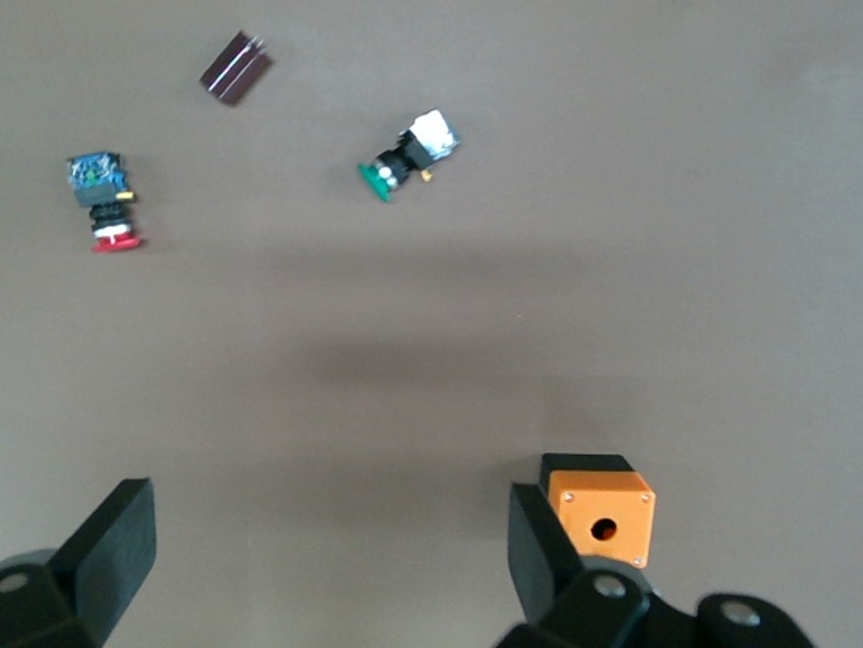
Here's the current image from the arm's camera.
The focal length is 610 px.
What's the left-right and up-down distance between where the gripper is pointing and the red button at 105,203 in meters? Format: JSON Count right and down as positive.
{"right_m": -0.206, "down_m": -0.080}
What's the approach distance from the fingertips to the small dark block at 233,67 in meters? Format: JSON
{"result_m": 0.324}
For a straight-on approach to the orange box at 600,508, what lateral and vertical repositioning does the gripper need first in meters? Format: JSON Use signs: + is right and down.
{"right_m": 0.199, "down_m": 0.171}
How far off is the green button at 408,161 from the fingertips in each gripper direction in meters? Format: JSON Positive means right and down and forward.
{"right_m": 0.038, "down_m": -0.112, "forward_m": 0.327}
what in-plane offset gets the end effector aligned with the small dark block at 233,67 in the wrist cam view
I need it in meters. Format: JSON Count right and down as positive.
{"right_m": -0.097, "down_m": -0.184}
Would the orange box at 600,508 remain out ahead of the end effector after it moves 0.7 m forward? Format: JSON
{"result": false}
What is the distance between the camera and the red button at 105,203 in meters? Format: JSON
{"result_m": 0.488}
